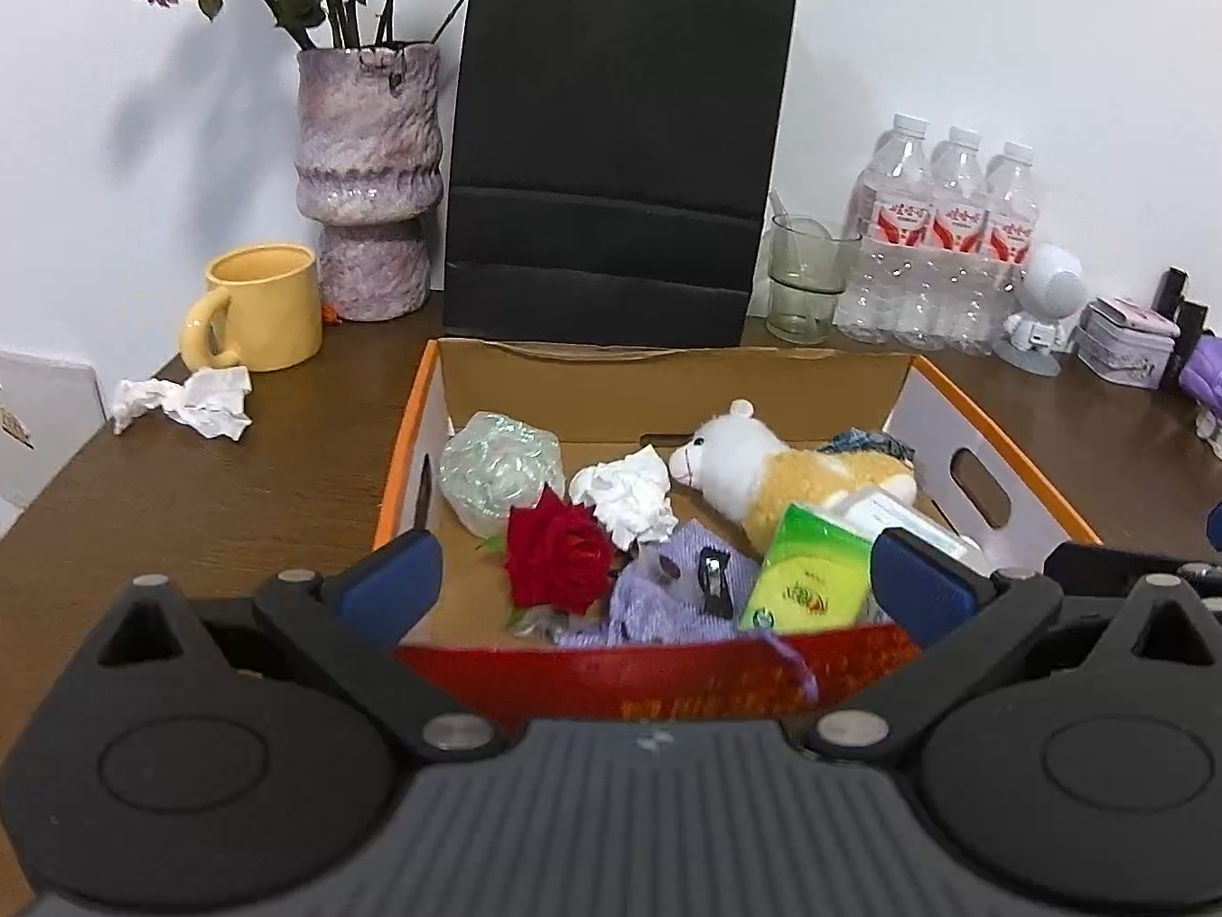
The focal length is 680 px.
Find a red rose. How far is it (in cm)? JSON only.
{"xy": [558, 547], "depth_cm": 28.7}
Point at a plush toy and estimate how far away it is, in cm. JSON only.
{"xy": [739, 463], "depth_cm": 35.9}
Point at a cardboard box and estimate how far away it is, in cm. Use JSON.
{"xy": [608, 405], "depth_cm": 42.9}
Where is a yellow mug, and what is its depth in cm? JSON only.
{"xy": [262, 304], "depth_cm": 44.3}
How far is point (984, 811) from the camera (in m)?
0.04
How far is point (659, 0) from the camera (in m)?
0.46
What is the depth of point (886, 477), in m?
0.35
